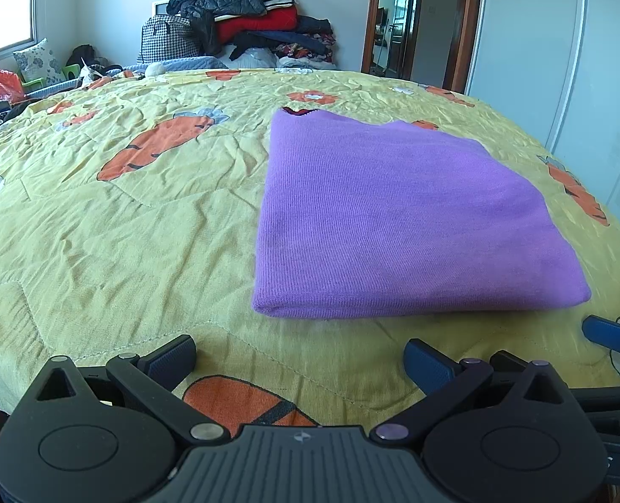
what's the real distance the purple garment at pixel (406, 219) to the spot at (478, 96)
Around 1.468 meters.

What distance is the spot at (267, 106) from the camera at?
0.448 meters from the camera.

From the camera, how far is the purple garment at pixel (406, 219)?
0.200 meters from the camera.

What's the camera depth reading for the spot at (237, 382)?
It's roughly 0.128 meters from the lens.

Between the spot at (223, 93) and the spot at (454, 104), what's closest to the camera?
I'd say the spot at (223, 93).

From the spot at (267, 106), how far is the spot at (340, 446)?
Roughly 0.479 meters in a straight line.

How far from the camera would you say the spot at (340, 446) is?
0.056 meters from the camera.

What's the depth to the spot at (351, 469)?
Estimated at 0.048 meters.

